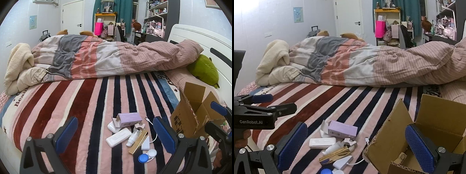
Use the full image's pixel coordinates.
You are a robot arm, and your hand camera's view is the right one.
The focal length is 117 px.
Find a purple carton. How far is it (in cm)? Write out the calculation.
Pixel: (343, 129)
Endpoints: (327, 126), (356, 134)
Span in pixels = sqrt((356 - 327)**2 + (134 - 126)**2) = 30 px
True span ~ 8.8 cm
Depth = focal length * true span / span in pixels = 117 * 8.8 / 30 = 34.3 cm
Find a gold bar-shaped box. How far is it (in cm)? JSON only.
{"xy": [335, 154], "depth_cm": 26.6}
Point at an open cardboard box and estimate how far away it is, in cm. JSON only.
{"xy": [444, 134], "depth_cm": 19.2}
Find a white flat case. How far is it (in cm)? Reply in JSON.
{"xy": [322, 142], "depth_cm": 30.8}
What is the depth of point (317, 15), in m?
2.488
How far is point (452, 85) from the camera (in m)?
0.426
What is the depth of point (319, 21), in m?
2.608
